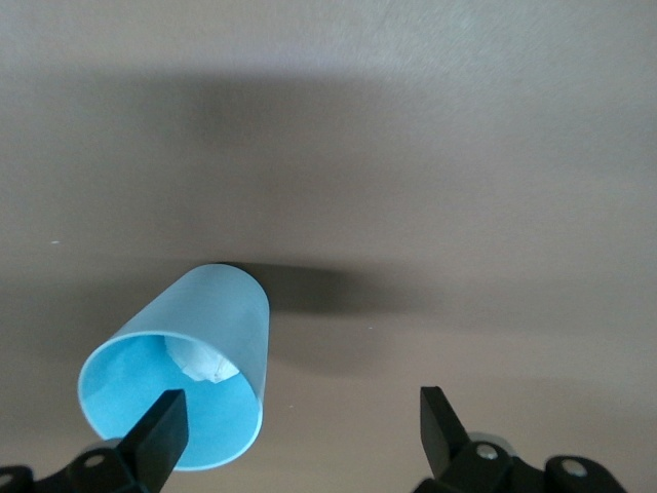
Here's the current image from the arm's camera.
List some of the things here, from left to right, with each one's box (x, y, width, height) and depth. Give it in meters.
- light blue cup: [78, 264, 191, 206]; 0.179 m
- white paper piece: [164, 337, 75, 46]; 0.228 m

